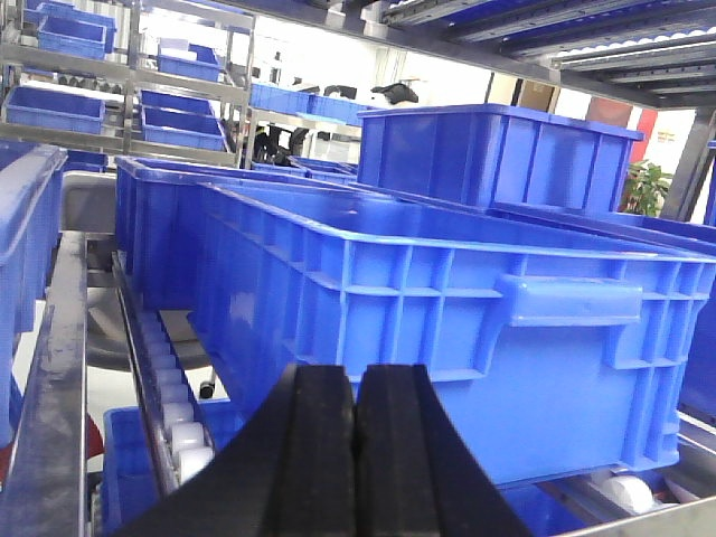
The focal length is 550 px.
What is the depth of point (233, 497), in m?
0.07
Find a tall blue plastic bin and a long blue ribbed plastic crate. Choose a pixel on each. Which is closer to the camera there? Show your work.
Tall blue plastic bin: at (533, 329), depth ≈ 35.8 cm
Long blue ribbed plastic crate: at (478, 156), depth ≈ 87.3 cm
Compare the depths: 35.8 < 87.3
Closer to the camera: tall blue plastic bin
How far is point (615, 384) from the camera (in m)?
0.41
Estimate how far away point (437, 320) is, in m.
0.31
